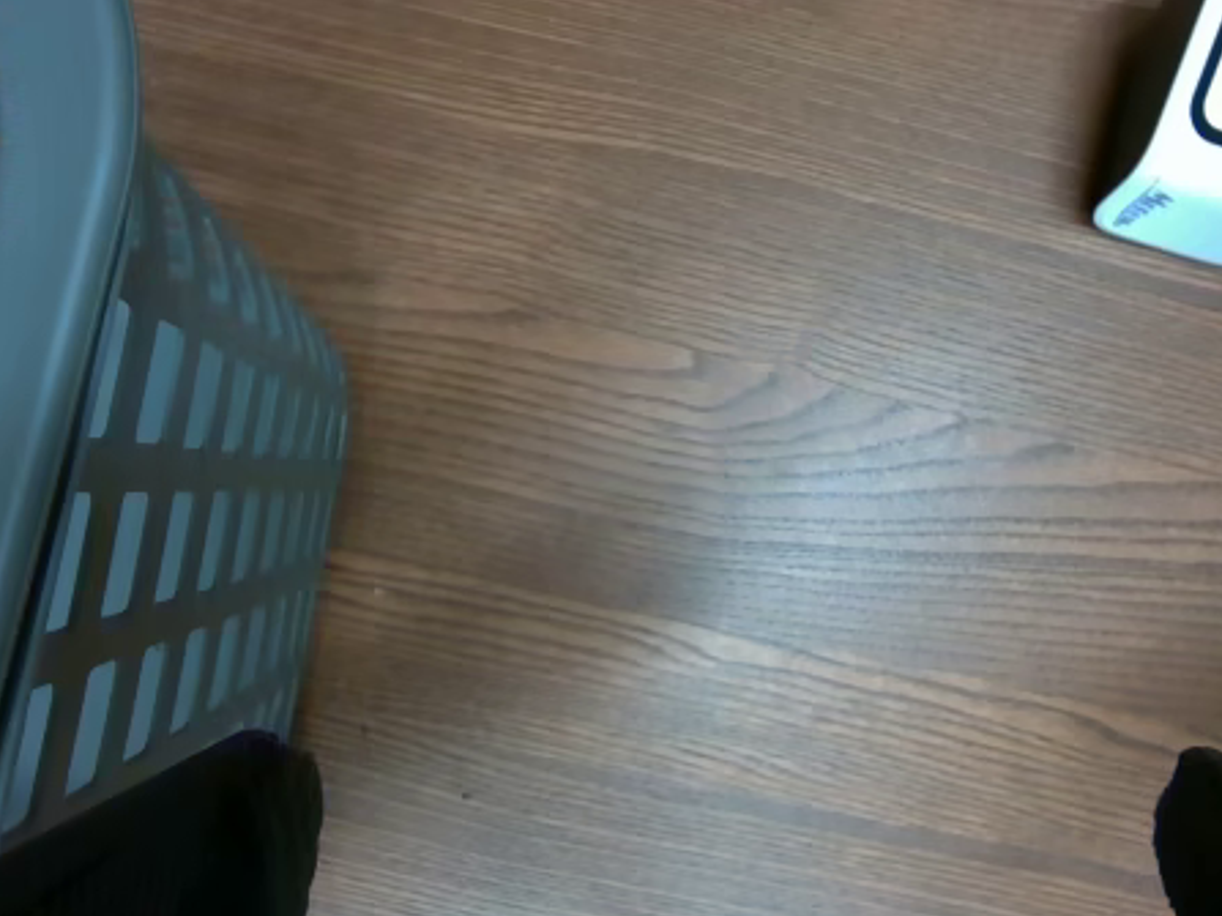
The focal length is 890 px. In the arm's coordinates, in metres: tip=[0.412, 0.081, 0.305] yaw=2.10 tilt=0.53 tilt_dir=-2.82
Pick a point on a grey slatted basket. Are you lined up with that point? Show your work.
Grey slatted basket: at (173, 496)
Going straight down, the gripper lands at: (646, 587)
Gap right in the image ≈ -0.115 m
Gap up in the image ≈ 0.034 m
Image right, in the arm's axes = (cos(yaw), sin(yaw)) = (cos(2.10), sin(2.10)) = (-0.505, 0.863)
Image up, in the arm's axes = (-sin(yaw), cos(yaw)) = (-0.863, -0.505)
Move = gap right * image right + gap up * image up = -0.115 * (-0.505, 0.863) + 0.034 * (-0.863, -0.505) = (0.029, -0.116) m
New position = tip + move = (0.412, 0.081) + (0.029, -0.116) = (0.441, -0.035) m
Distance to move = sqrt(0.029^2 + (-0.116)^2) = 0.120 m
Lined up (within 0.02 m)? 0.120 >= 0.02, so no
